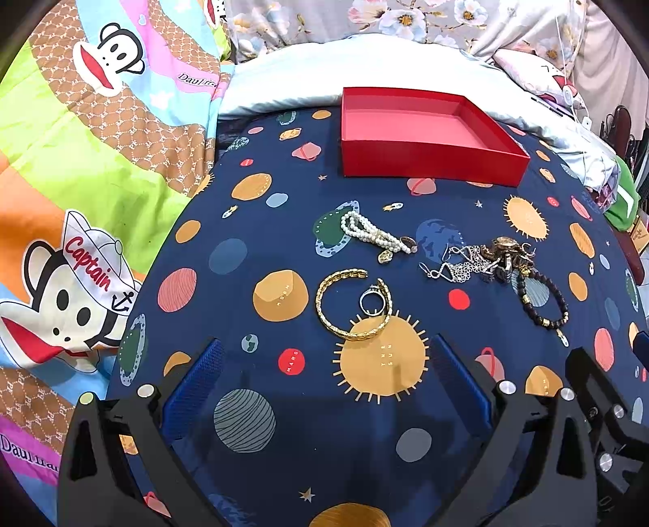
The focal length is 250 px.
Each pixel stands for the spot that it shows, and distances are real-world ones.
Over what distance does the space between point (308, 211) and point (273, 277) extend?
8.3 cm

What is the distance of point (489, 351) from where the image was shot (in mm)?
153

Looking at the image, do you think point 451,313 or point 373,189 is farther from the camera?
point 373,189

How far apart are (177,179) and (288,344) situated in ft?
1.125

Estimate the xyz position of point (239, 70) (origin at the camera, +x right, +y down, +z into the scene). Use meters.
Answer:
(-0.302, -0.687, 0.652)

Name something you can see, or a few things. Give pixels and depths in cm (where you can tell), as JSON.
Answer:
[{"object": "empty red box", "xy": [422, 134], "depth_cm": 33.7}, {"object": "colourful monkey-print quilt", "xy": [81, 161]}, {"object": "pearl bracelet", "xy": [373, 234]}, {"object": "navy planet-print cloth", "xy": [283, 226], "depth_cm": 24.4}, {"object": "dark bead bracelet", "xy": [542, 300]}, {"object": "silver ring", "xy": [371, 302]}]

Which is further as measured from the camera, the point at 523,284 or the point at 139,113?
the point at 139,113

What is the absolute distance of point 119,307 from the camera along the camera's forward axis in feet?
0.776

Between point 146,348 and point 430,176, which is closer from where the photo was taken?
point 146,348

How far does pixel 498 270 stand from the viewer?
0.183m

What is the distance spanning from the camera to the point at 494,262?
188mm

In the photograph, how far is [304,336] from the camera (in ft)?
0.585

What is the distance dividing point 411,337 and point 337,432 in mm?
85

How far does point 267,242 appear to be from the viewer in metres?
0.234

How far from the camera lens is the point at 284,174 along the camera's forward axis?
29.8 centimetres

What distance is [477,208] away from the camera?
0.236m

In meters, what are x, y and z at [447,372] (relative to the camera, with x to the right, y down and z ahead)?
(0.052, 0.047, 0.090)

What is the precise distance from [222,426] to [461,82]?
2.698ft
